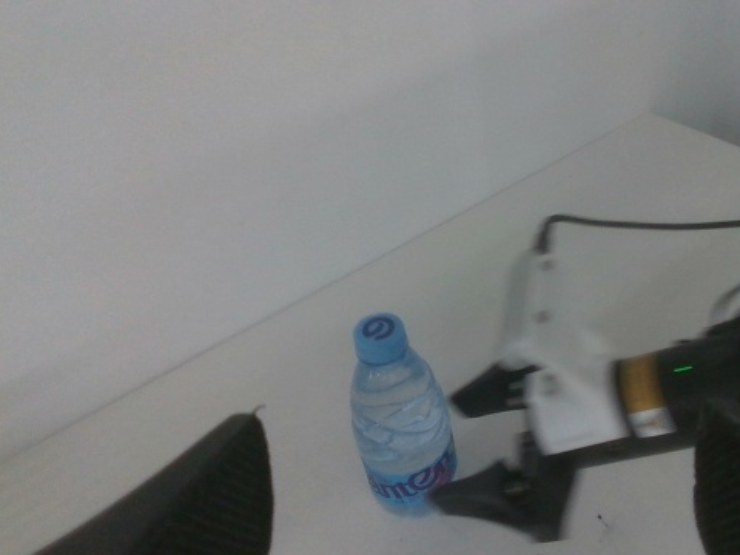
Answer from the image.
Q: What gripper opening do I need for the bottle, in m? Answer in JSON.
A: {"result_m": 0.065}
